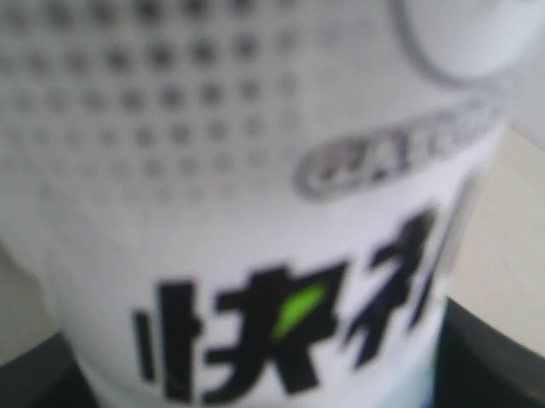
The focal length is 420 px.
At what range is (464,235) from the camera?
0.213 metres

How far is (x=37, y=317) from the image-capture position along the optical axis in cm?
14.0

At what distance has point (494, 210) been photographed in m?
0.234

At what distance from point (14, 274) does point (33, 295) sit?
11mm

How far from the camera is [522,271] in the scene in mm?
208

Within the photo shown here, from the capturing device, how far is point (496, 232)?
0.222 metres

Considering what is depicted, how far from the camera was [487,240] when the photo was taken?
21.7 centimetres

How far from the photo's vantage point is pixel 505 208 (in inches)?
9.36

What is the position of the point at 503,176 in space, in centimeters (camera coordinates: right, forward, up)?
(14.2, 25.9, 0.7)

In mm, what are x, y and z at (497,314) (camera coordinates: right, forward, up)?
(99, 186, -55)

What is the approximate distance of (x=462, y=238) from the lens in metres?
0.211

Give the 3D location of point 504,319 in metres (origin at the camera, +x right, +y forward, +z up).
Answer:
(0.102, 0.185, -0.057)

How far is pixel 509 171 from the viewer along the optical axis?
0.264m

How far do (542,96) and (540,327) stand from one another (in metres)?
0.166
